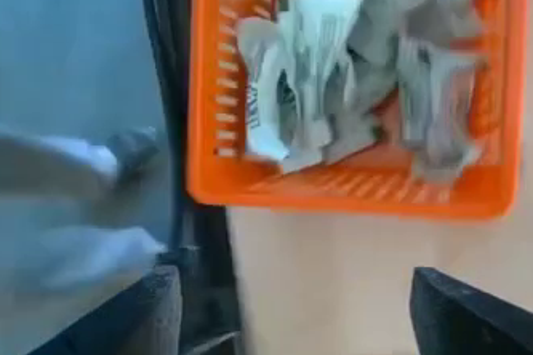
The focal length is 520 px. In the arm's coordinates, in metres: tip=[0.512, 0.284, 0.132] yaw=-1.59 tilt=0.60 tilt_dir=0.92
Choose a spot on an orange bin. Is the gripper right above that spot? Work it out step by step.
Orange bin: pixel (364, 186)
Going straight down, the gripper lands at: (421, 235)
Gap right in the image ≈ -0.014 m
Gap up in the image ≈ 0.021 m
Image right, in the arm's axes = (cos(yaw), sin(yaw)) = (cos(-1.59), sin(-1.59)) = (-0.019, -1.000)
Image up, in the arm's axes = (-sin(yaw), cos(yaw)) = (1.000, -0.019)
Move = gap right × image right + gap up × image up = -0.014 × (-0.019, -1.000) + 0.021 × (1.000, -0.019) = (0.021, 0.014) m
Goal = tip + move = (0.512, 0.284) + (0.021, 0.014) = (0.533, 0.298) m
Length of the move = √(0.021² + 0.014²) = 0.025 m
Lined up (within 0.02 m)? 0.025 ≥ 0.02, so no
